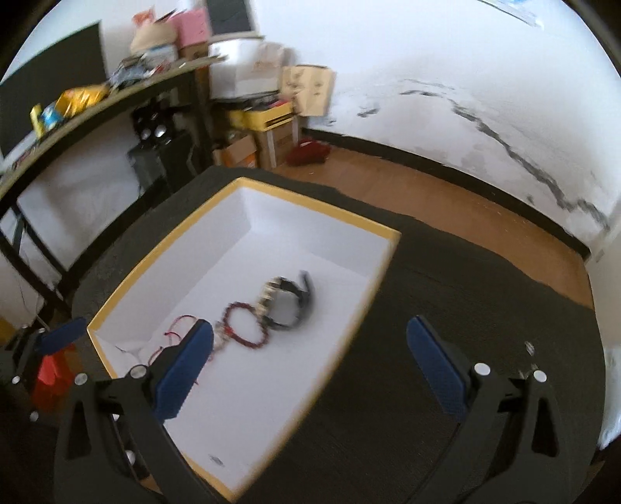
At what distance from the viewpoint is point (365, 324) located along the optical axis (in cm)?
30.1

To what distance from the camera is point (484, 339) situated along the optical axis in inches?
10.59

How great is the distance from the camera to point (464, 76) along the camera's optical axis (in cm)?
81.4

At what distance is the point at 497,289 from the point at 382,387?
271 mm

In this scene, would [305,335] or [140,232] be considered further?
[140,232]

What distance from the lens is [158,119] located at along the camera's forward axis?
0.737 m

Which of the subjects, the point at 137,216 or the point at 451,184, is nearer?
the point at 137,216

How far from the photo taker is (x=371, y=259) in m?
0.301

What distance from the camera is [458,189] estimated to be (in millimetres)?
1267

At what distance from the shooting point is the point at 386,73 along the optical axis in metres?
1.038

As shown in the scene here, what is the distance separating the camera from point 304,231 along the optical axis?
1.110 ft

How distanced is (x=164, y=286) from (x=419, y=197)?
1.271 meters

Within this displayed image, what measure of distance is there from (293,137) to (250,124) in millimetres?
324

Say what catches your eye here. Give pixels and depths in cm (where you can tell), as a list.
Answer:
- dark patterned table (446, 279): 34.0 cm
- cracked white wall (466, 116): 97.6 cm
- red bead bracelet (245, 326)
- silver charm (175, 333): 28.2 cm

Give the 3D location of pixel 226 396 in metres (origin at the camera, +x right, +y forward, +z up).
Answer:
(-0.102, 0.235, -0.171)

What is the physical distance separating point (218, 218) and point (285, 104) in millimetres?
1105

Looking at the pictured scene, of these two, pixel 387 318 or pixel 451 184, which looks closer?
pixel 387 318

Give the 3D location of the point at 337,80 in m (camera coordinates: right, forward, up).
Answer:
(0.157, 1.206, 1.096)
